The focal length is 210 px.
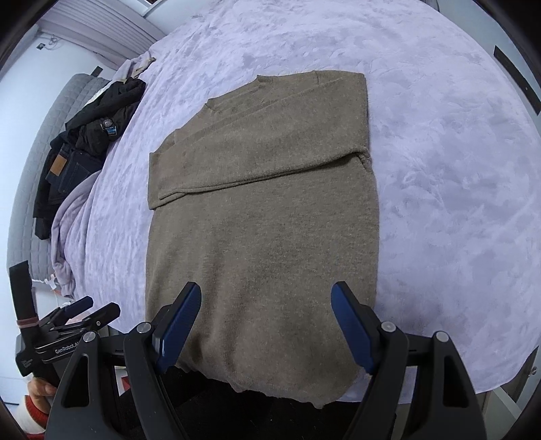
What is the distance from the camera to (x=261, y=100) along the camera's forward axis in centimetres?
31.5

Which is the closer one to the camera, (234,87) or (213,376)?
(213,376)

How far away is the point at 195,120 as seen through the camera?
0.392m

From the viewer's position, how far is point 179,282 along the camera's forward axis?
314 millimetres

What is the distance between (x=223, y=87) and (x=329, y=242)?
0.393 metres

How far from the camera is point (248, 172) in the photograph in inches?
11.25

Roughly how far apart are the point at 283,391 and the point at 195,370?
0.181 metres

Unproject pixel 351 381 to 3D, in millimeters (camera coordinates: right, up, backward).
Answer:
(97, -169, -175)

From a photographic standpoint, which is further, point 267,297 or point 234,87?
point 234,87

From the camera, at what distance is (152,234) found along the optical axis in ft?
1.261

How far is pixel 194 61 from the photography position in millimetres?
482

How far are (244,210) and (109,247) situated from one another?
50.7cm

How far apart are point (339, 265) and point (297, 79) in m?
0.306

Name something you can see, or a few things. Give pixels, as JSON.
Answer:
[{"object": "white sleeve", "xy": [32, 410]}]

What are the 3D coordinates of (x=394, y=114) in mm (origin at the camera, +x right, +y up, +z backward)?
(171, 154, -203)

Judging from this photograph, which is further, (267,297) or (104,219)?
(104,219)

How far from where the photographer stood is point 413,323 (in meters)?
0.160

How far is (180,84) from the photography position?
0.479 metres
